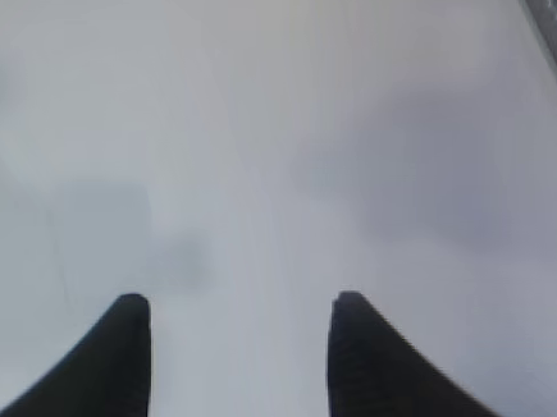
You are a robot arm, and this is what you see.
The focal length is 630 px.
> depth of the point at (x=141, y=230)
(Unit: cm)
approx. 27 cm
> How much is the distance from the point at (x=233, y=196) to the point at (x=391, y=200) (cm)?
approx. 7 cm
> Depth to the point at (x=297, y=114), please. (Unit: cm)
approx. 28 cm
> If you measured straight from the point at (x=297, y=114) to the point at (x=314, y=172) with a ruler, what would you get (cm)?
approx. 3 cm
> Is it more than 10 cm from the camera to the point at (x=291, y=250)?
yes
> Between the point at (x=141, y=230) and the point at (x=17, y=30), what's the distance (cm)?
approx. 11 cm
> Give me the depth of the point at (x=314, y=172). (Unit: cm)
approx. 28 cm
